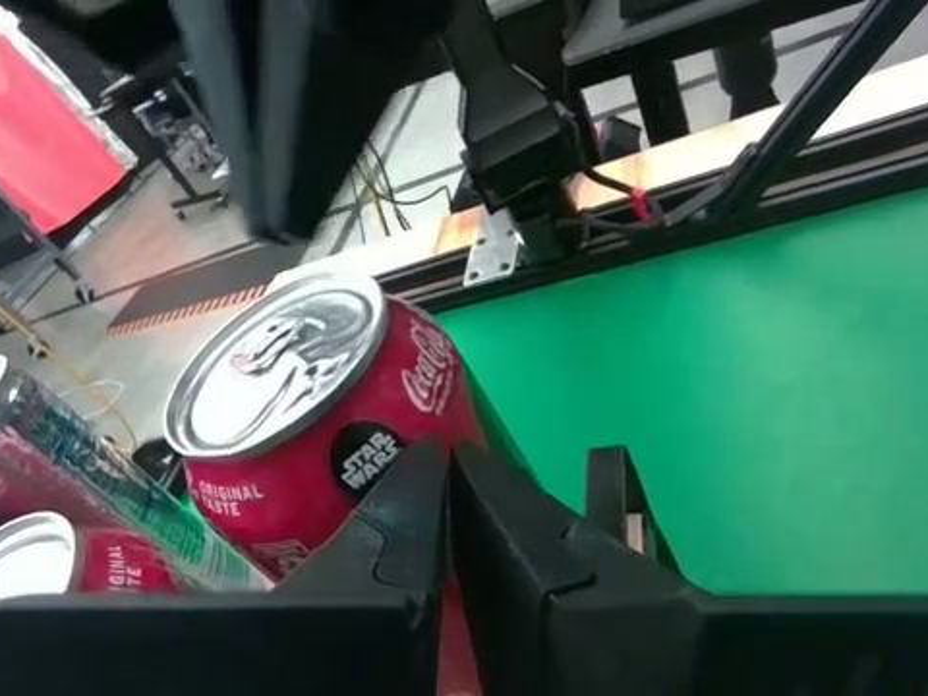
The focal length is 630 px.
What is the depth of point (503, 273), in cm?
55.7
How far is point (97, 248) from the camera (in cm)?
505.4
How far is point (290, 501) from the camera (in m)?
0.111
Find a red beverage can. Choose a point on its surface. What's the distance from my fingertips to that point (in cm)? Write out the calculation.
Where the fingertips would meet: pixel (446, 463), depth: about 11.0 cm
Red beverage can: pixel (325, 379), depth: about 11.2 cm
Ahead = object depth - fingertip depth = 11.2 - 11.0 = 0.2 cm
Right of the fingertips: about -2.1 cm
Down from the fingertips: about -1.4 cm
Total distance = sqrt(ahead^2 + right^2 + down^2) = sqrt(0.2^2 + (-2.1)^2 + (-1.4)^2) = 2.5 cm
